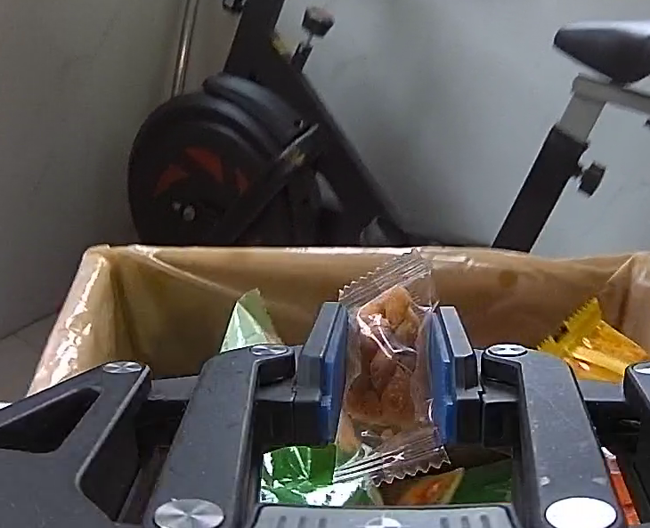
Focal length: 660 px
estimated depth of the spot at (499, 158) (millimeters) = 1280
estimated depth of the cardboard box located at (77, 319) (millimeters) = 257
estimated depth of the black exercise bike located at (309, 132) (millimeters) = 1167
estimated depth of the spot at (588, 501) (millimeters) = 64
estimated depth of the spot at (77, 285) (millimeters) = 279
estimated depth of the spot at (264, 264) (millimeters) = 328
